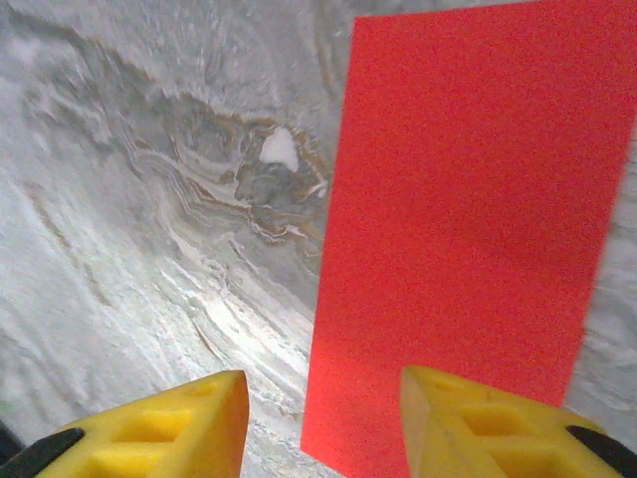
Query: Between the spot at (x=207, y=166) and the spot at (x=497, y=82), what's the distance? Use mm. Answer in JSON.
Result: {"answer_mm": 137}
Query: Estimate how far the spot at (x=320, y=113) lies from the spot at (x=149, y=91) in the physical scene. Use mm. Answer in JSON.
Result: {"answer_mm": 110}
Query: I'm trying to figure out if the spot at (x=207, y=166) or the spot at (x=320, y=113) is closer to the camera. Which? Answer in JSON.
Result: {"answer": "spot at (x=320, y=113)"}
